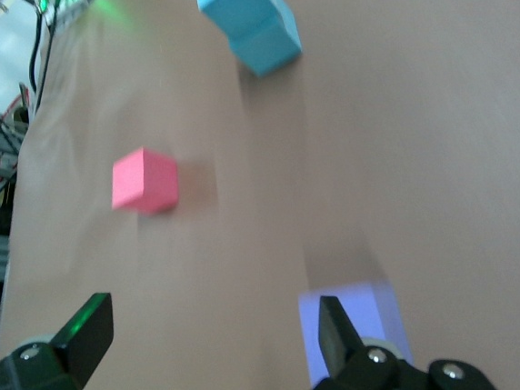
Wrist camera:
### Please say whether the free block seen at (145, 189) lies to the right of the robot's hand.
no

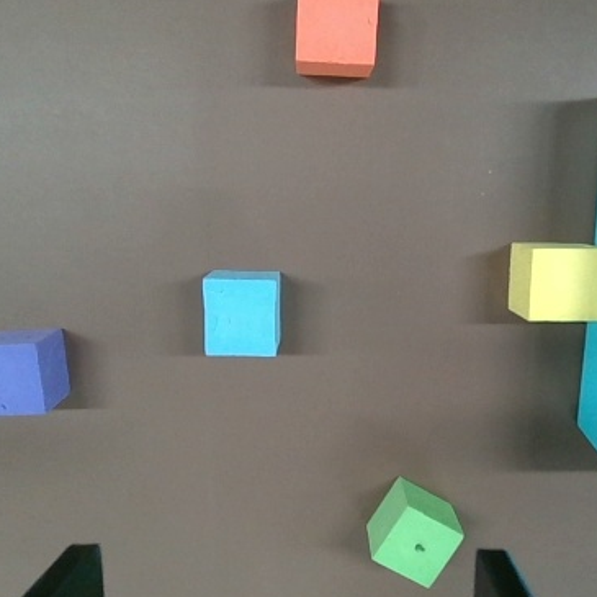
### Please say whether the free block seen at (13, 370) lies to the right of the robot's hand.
no

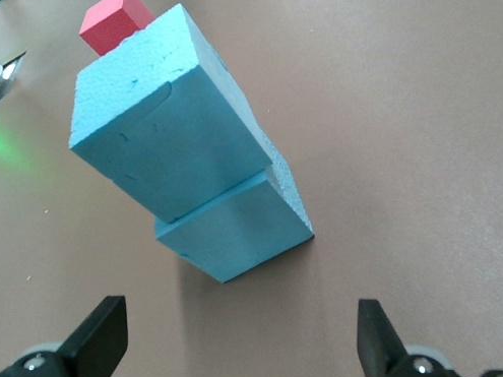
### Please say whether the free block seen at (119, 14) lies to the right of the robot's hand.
no

